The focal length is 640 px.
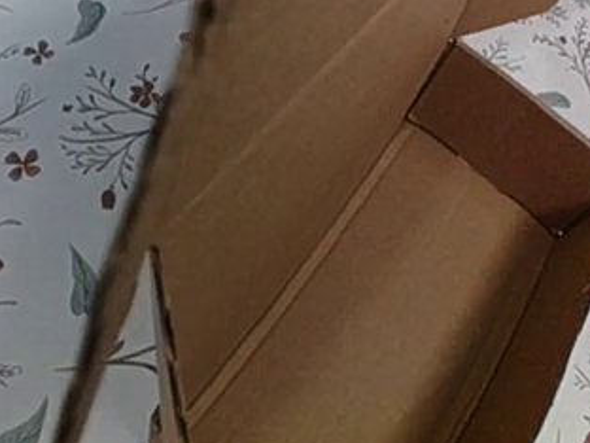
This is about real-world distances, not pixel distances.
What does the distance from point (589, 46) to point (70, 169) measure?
29.9cm

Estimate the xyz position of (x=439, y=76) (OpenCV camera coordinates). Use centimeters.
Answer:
(6.0, -5.8, 25.5)

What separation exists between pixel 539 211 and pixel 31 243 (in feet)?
0.69

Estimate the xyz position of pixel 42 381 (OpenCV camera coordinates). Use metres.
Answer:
(-0.082, 0.054, 0.198)

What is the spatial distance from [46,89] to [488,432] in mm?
215

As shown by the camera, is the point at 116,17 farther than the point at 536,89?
No

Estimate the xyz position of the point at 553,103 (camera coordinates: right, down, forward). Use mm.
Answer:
(137, -60, 319)

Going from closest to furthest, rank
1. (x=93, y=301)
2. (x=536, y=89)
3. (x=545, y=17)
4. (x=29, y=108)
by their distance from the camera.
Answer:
(x=93, y=301)
(x=29, y=108)
(x=536, y=89)
(x=545, y=17)

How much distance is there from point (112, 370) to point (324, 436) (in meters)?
0.08

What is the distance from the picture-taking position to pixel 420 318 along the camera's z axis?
0.24 metres

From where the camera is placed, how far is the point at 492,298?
25.4 cm

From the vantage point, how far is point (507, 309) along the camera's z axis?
0.834 ft

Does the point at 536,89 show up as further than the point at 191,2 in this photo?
Yes

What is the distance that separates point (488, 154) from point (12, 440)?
21.6cm

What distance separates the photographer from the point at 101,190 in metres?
0.23

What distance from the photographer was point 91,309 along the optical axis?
0.21 m

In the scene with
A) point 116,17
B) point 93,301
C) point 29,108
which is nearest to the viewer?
point 93,301

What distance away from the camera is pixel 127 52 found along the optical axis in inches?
10.30

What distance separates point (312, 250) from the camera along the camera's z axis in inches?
9.26

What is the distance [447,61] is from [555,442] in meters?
0.16

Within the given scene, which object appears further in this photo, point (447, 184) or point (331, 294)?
point (447, 184)

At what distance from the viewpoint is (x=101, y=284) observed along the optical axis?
0.714ft

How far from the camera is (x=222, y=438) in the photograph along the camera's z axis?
205 millimetres
